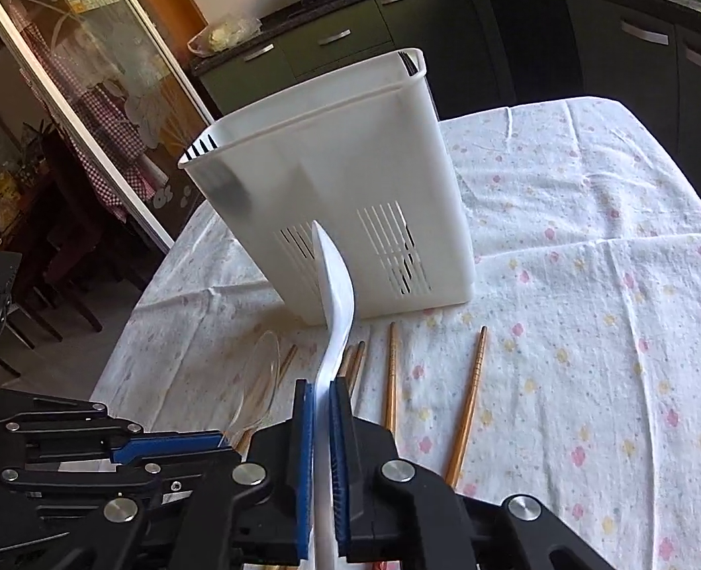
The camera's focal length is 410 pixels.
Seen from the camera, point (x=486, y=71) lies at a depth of 1.63 metres.
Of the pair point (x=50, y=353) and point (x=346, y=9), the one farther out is point (x=50, y=353).
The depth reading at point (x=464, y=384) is 0.23 metres.
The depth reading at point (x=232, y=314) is 0.36 metres.
